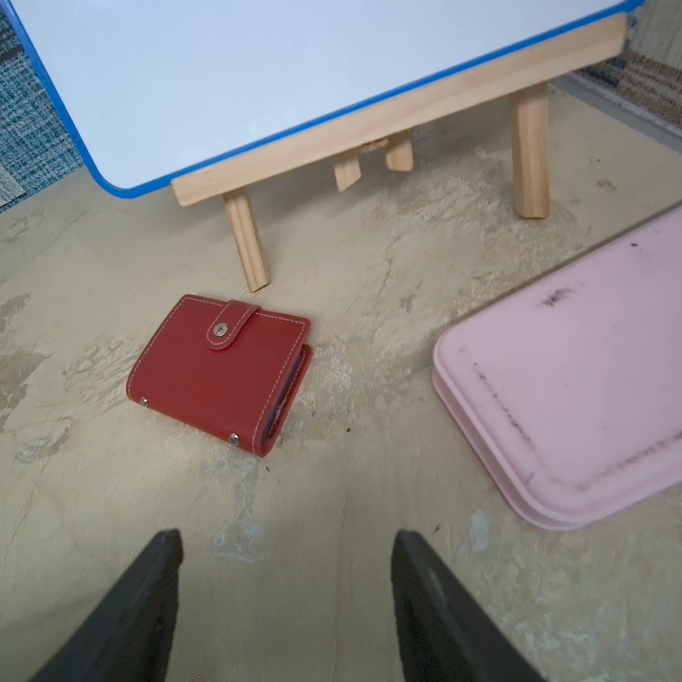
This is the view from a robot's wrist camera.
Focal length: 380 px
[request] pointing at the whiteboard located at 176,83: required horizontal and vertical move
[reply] 6.1 cm left, 11.0 cm up
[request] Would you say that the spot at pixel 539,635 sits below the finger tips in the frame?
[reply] yes
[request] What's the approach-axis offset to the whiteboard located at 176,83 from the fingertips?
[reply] 17.8 cm
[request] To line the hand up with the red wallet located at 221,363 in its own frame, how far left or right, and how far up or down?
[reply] 4.1 cm left, 3.1 cm down
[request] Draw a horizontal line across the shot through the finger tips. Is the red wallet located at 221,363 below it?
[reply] no
